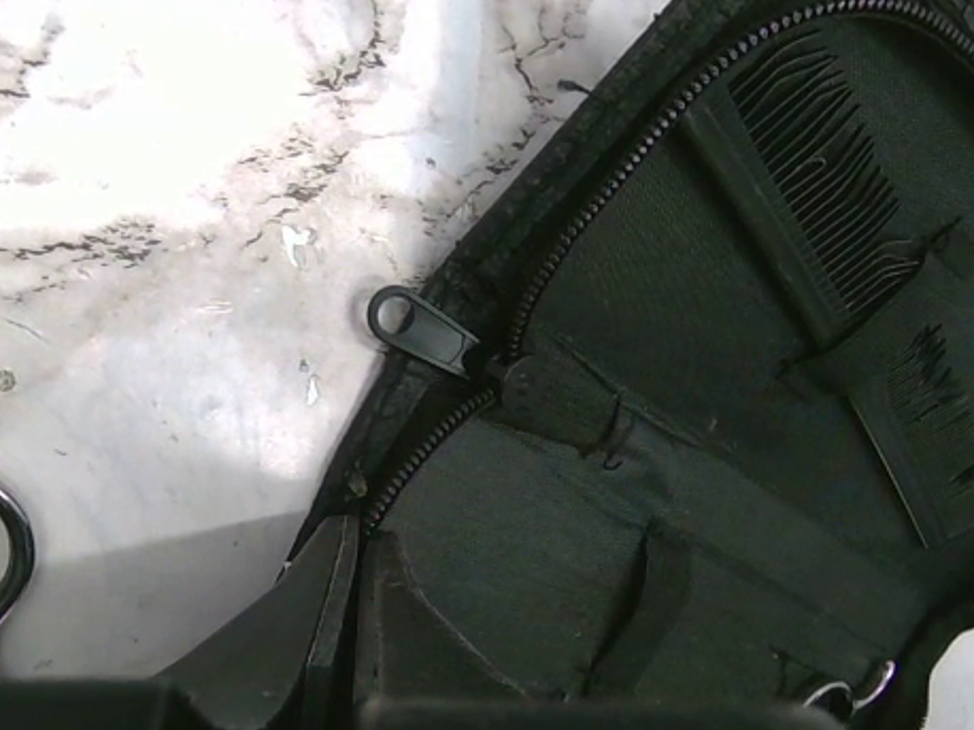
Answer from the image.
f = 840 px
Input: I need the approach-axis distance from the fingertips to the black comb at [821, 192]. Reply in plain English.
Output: 2.5 inches or so.
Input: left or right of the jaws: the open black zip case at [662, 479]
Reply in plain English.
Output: Pretty sure it's right.
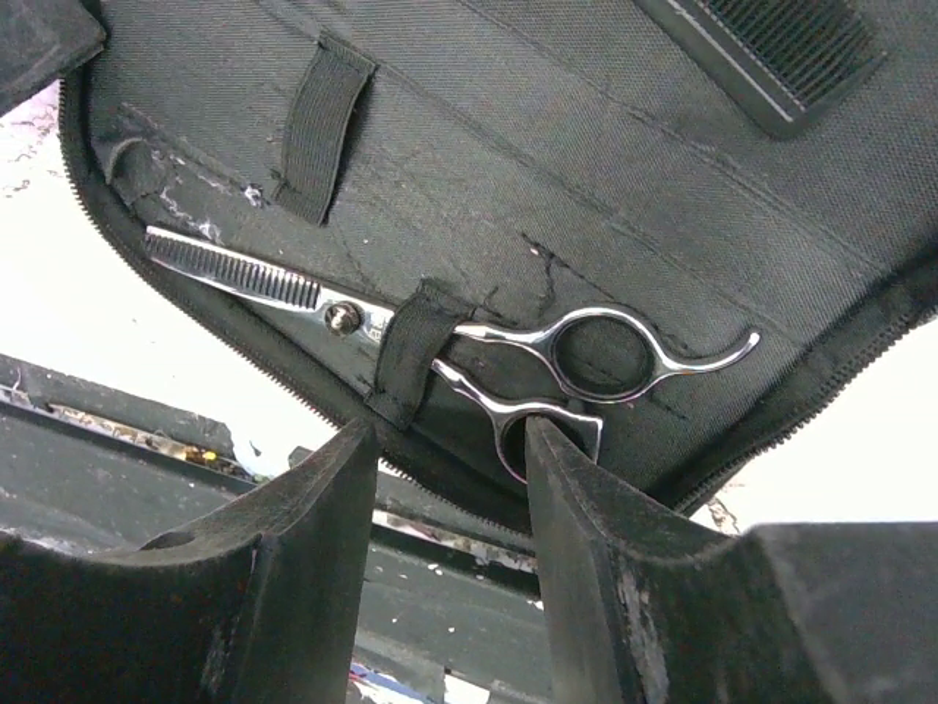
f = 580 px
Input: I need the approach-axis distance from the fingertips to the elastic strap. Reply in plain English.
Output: 0.7 inches or so.
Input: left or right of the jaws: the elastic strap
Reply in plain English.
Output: Pretty sure it's left.
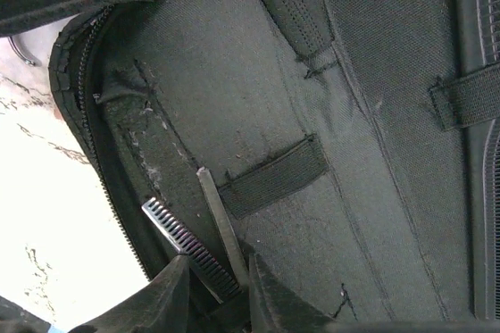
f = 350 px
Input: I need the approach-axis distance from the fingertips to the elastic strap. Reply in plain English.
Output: 0.9 inches or so.
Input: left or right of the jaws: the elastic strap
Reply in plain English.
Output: Pretty sure it's right.
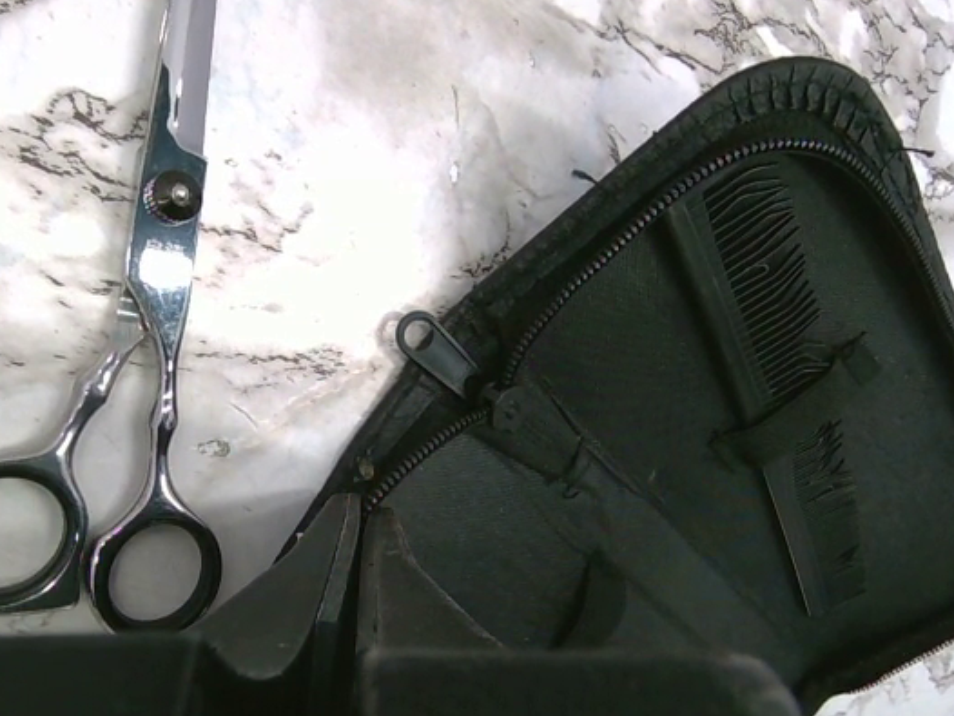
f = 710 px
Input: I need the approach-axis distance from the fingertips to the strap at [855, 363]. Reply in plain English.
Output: 2.0 inches or so.
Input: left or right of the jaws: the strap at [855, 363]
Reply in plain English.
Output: Pretty sure it's right.
